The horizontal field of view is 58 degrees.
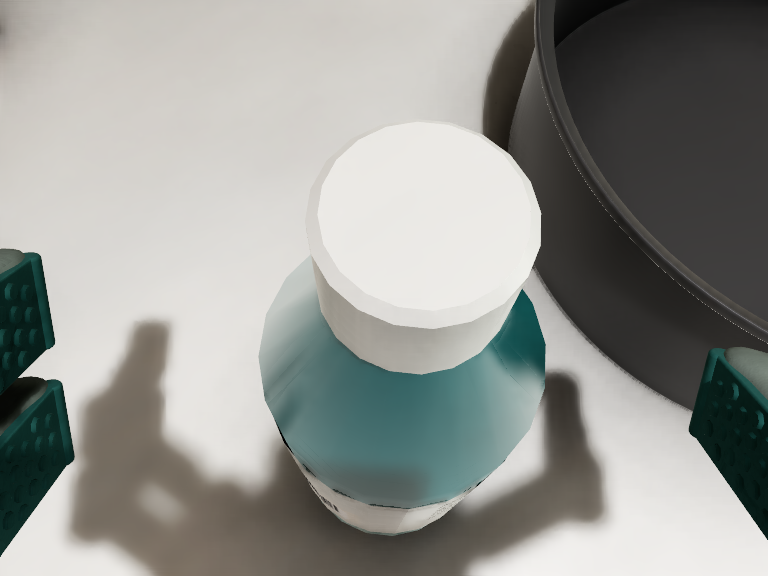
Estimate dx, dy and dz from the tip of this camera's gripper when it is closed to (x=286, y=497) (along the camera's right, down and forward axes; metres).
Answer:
(-0.030, 0.050, 0.088)

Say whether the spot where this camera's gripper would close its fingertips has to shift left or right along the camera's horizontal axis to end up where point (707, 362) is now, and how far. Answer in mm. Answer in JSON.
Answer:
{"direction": "right", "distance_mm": 60}

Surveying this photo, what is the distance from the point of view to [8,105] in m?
0.275

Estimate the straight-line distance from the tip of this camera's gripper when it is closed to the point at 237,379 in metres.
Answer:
0.114

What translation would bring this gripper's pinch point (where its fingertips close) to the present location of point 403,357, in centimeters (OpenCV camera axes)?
(0.3, -0.8, -4.7)

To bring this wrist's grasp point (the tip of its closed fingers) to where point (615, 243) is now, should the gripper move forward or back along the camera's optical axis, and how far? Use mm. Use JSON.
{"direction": "forward", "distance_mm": 62}

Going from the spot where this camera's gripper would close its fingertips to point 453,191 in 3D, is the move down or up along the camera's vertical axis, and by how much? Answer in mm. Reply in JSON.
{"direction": "up", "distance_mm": 27}

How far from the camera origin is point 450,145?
81 mm

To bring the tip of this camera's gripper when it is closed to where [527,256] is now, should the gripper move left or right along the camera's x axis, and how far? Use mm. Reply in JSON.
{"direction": "right", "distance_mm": 17}

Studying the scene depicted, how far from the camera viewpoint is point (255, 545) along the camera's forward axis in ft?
0.702

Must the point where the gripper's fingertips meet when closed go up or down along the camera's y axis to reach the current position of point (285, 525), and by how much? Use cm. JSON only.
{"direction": "down", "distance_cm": 5.8}

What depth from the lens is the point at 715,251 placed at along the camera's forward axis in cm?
25.4

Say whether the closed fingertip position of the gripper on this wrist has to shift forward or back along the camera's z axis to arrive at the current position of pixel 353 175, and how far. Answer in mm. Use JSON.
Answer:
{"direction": "back", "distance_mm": 52}

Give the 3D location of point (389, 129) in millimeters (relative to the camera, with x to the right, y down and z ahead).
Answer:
(1, -19, 82)

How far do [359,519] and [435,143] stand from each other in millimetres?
114

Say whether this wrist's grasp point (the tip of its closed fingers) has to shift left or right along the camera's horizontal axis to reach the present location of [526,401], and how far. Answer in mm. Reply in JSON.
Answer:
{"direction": "right", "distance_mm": 25}

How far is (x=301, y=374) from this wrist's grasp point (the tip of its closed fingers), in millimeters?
25

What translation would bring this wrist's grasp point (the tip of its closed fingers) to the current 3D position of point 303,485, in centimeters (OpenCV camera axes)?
(-2.5, 4.7, 8.9)

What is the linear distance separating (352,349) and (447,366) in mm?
13
